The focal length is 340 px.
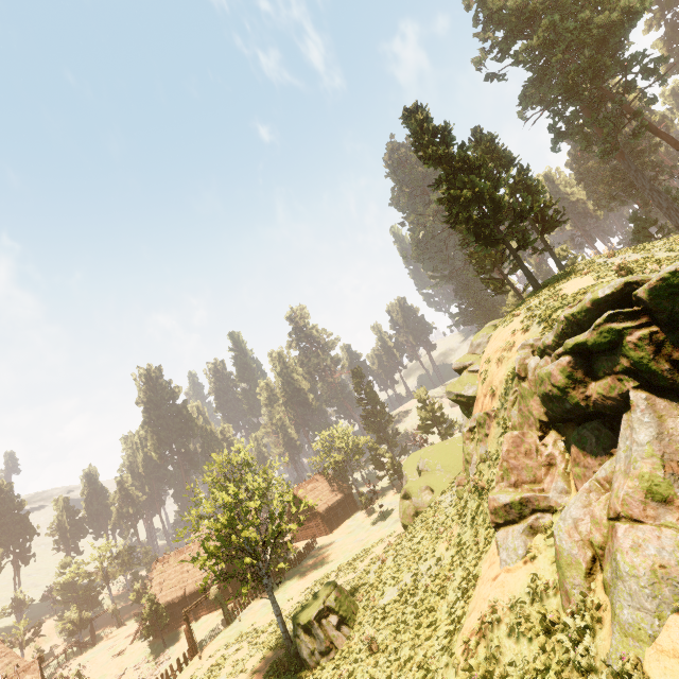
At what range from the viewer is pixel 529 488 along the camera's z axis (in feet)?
39.8

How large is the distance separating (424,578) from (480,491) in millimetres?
5184

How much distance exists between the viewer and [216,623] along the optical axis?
34938 millimetres

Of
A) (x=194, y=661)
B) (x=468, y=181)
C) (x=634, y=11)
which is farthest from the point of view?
(x=634, y=11)

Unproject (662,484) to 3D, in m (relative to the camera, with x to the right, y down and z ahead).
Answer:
(6.61, 2.96, 6.95)

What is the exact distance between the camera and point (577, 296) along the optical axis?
51.9ft

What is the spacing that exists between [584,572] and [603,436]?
3.85m

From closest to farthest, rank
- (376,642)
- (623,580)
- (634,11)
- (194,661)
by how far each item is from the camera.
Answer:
(623,580)
(376,642)
(194,661)
(634,11)

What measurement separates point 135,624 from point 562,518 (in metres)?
70.8

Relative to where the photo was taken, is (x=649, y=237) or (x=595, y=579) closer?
(x=595, y=579)

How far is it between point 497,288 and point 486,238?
16807 mm

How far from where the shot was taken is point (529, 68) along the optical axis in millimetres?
37062

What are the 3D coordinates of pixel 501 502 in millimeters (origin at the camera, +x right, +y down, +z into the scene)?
(5708, 5745, 11977)

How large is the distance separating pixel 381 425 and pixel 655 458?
6719 cm

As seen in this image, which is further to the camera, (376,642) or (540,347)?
(376,642)

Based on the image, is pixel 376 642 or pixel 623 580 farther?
pixel 376 642

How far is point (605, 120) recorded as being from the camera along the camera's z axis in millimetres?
32406

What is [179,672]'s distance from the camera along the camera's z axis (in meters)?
28.2

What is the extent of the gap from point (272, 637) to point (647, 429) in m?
29.4

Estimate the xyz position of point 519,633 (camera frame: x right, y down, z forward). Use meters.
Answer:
(4.83, 7.90, 9.11)

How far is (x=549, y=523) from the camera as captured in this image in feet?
35.3

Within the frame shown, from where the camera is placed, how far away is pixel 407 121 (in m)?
25.0

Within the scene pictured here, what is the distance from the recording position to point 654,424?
299 inches
